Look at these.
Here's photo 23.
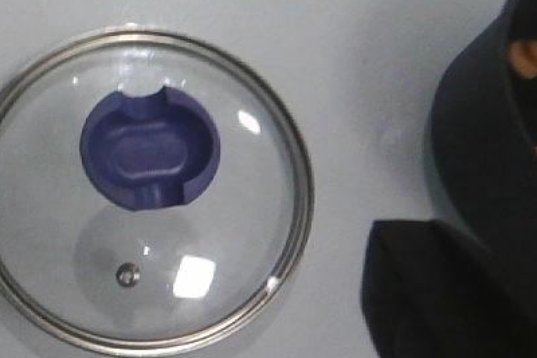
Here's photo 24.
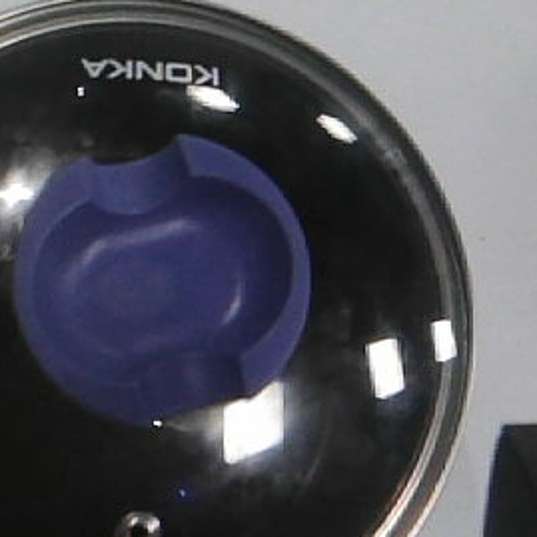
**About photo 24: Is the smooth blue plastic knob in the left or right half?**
left

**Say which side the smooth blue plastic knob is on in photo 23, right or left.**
left

